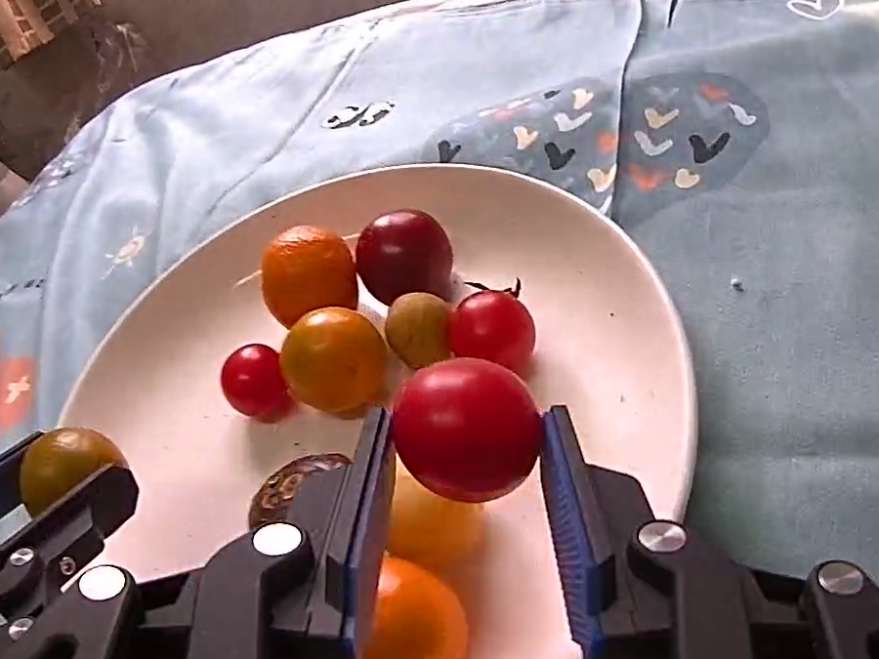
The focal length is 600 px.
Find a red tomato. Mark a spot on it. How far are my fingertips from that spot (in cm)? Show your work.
Where the fingertips would meet: at (477, 439), depth ≈ 12.9 cm
Red tomato: at (467, 423), depth ≈ 11.0 cm
Forward = object depth − fingertip depth = 11.0 − 12.9 = -1.9 cm
Right of the fingertips ≈ -0.2 cm
Down from the fingertips ≈ -0.9 cm
Straight-line distance = √(forward² + right² + down²) = √((-1.9)² + (-0.2)² + (-0.9)²) = 2.1 cm
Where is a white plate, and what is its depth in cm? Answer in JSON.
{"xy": [613, 357], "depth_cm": 19.8}
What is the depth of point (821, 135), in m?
0.232
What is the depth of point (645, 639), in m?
0.062
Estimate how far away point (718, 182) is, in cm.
23.1
